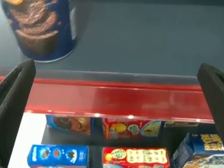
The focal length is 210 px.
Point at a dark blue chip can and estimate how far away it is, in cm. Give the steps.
Location: (41, 17)
Endpoints: (5, 13), (69, 7)
Span in the image = sqrt((69 - 5)^2 + (13 - 7)^2) = 64 px
Real span ≈ 5.7 cm
Distance from the camera = focal length * real span / span in the image = 210 * 5.7 / 64 = 18.7 cm
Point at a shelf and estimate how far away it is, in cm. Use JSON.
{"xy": [164, 33], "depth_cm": 24.4}
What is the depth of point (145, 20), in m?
0.260
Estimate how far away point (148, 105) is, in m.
0.207
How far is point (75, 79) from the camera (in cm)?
20.7
